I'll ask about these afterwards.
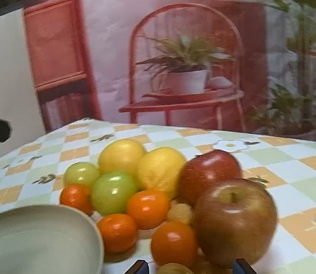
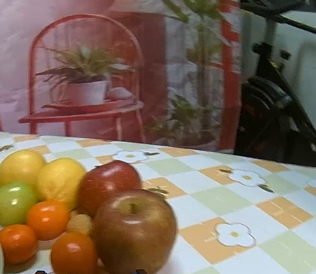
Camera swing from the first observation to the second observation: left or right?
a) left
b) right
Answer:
b)
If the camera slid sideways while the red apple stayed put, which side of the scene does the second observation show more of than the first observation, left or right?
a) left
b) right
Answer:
b)
